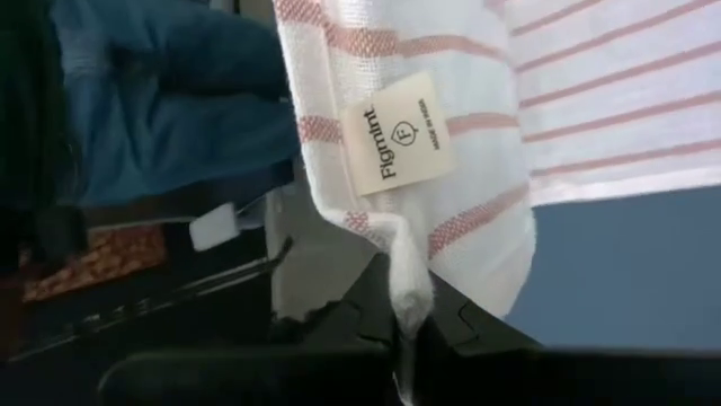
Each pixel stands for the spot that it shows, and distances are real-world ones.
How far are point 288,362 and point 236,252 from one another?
1.872 metres

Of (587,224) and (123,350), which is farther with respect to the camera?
(123,350)

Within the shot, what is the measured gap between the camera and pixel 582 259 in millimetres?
321

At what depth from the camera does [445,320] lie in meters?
0.067

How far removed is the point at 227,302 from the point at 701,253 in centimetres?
177.4

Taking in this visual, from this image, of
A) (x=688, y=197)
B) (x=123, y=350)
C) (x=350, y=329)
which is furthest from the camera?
(x=123, y=350)

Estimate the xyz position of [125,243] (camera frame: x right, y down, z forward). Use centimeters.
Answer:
(-95.9, 15.7, 147.1)

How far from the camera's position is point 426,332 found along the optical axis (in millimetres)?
72

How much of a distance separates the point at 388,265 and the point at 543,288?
309 mm

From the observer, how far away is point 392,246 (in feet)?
0.330

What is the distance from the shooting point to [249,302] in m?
1.817

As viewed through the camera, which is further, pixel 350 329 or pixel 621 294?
pixel 621 294

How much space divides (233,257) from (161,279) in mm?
329

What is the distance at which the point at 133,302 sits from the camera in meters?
1.473

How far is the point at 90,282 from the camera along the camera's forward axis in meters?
1.389

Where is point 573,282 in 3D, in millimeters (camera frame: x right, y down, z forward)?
(192, 71, 328)

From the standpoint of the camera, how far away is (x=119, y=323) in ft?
4.711

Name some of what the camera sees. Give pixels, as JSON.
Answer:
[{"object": "sewn label", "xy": [401, 134]}]
